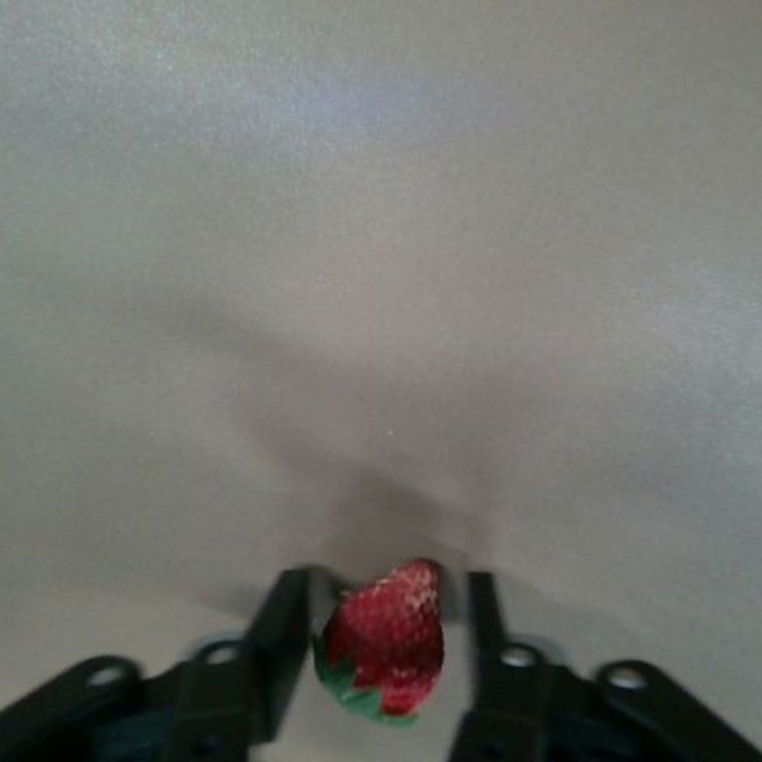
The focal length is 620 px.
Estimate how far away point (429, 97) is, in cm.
14.1
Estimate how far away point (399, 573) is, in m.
0.15
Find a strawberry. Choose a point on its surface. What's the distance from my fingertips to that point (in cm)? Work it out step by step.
Where the fingertips would meet: pixel (390, 607), depth ≈ 16.4 cm
Strawberry: pixel (380, 650), depth ≈ 14.2 cm
Ahead = object depth − fingertip depth = 14.2 − 16.4 = -2.2 cm
Right of the fingertips ≈ -0.1 cm
Down from the fingertips ≈ 0.2 cm
Straight-line distance = √(ahead² + right² + down²) = √((-2.2)² + (-0.1)² + 0.2²) = 2.2 cm
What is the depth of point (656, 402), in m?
0.16
